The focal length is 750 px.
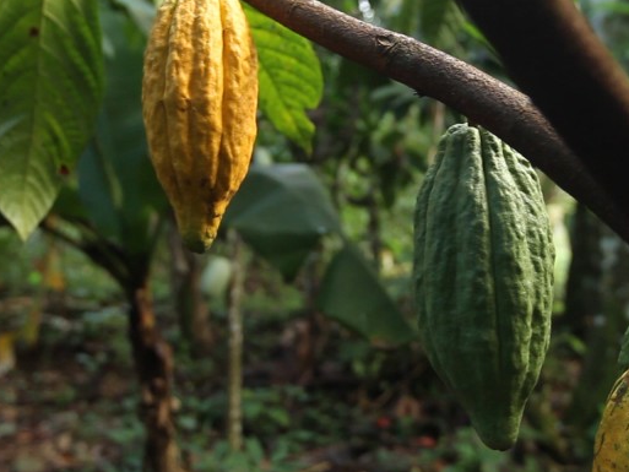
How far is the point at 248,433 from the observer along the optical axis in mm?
3163

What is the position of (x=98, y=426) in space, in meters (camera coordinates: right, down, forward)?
(-0.94, 0.83, 3.29)

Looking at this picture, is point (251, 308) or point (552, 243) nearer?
point (552, 243)

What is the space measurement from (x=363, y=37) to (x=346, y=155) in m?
3.11

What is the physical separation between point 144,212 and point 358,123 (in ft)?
6.38

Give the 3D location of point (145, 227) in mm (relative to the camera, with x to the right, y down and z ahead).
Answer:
(-458, -23, 2040)

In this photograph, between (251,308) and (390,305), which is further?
(251,308)

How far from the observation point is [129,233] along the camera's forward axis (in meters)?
1.99

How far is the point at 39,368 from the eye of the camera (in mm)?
4118

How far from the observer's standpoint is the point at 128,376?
3.96 meters

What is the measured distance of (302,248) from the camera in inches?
71.3

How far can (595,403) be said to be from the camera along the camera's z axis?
2.89m

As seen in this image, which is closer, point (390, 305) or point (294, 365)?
point (390, 305)

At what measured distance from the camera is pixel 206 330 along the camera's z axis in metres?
4.26

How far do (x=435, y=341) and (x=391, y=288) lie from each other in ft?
8.94

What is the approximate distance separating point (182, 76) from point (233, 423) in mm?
2426

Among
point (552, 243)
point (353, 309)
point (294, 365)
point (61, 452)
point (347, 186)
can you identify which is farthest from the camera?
point (347, 186)

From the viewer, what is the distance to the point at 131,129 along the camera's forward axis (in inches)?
73.9

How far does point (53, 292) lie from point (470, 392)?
202 inches

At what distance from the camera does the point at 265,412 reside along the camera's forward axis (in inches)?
128

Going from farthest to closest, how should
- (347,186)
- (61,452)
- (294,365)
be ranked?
(347,186)
(294,365)
(61,452)

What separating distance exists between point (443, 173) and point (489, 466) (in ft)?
7.20

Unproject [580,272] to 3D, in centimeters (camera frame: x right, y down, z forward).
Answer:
(156, 22, 432)
